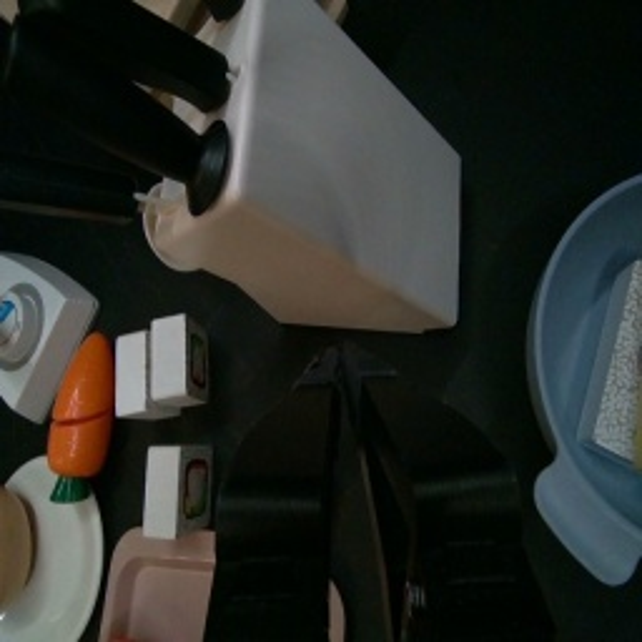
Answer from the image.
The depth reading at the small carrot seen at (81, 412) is 26.8 cm.
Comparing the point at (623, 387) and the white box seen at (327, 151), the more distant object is the point at (623, 387).
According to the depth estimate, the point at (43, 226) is 35.7 cm from the camera.
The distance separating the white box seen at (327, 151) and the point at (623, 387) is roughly 16.5 cm.
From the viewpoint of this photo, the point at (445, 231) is 21.7 cm away.
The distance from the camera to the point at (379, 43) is 29.5 cm.
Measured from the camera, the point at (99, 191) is 14.1 cm away.
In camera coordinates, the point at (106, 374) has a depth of 28.2 cm.
